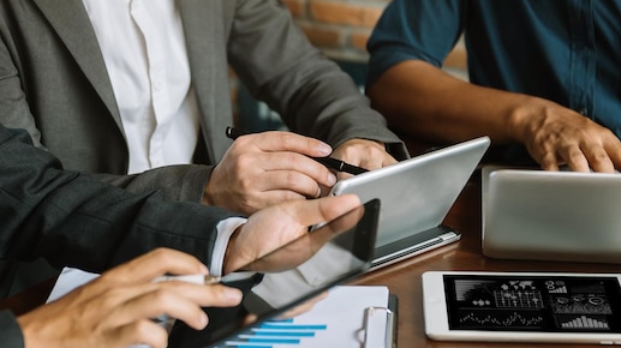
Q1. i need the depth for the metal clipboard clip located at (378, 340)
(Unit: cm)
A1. The camera is 109.2 centimetres from the metal clipboard clip located at (378, 340).

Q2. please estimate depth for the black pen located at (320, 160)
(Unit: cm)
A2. It's roughly 139.7 centimetres from the lens.

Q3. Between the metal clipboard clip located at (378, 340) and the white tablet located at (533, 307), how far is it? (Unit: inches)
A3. Somewhere around 6.0 inches.

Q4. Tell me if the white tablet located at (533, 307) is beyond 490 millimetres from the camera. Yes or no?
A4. yes

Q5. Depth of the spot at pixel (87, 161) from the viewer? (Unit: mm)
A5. That's 1565 millimetres.

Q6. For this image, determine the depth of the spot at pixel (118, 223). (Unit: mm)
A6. I'd estimate 1251 millimetres.

